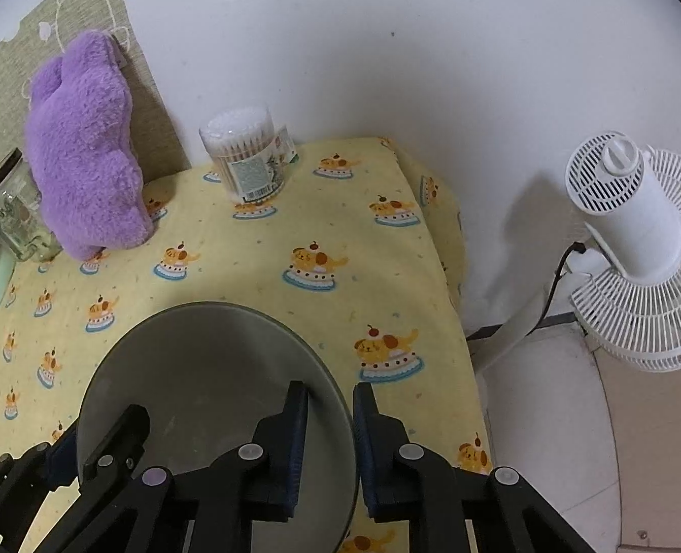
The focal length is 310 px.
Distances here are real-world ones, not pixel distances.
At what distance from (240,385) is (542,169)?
1.482ft

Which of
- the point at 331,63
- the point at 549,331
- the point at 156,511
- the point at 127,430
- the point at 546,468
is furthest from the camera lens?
the point at 549,331

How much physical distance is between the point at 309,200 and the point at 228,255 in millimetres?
79

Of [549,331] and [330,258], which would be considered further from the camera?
[549,331]

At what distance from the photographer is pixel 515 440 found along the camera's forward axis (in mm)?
724

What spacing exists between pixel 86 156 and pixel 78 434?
8.14 inches

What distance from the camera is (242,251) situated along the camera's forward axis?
0.740ft

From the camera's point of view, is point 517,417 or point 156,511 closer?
point 156,511

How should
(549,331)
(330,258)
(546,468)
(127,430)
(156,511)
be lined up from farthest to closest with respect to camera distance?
(549,331), (546,468), (330,258), (127,430), (156,511)

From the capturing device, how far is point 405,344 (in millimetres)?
178

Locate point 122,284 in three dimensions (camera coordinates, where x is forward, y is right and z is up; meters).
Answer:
(0.220, -0.186, -0.002)

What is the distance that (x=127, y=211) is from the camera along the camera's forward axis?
22.0cm

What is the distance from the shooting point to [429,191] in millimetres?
358

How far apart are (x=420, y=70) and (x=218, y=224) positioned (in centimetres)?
24.2

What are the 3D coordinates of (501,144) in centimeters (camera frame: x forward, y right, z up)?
(32.8, 19.8, 16.9)

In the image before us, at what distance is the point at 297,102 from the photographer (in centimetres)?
27.4

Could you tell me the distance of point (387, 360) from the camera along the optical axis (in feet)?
0.568

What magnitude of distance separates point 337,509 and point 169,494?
5.7 centimetres

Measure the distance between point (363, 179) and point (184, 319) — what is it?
19.2cm

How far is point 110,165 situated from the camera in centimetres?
19.1

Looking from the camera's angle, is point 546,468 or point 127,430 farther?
point 546,468

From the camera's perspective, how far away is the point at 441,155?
34.1 centimetres

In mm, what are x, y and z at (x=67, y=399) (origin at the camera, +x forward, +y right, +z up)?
(164, -219, -90)
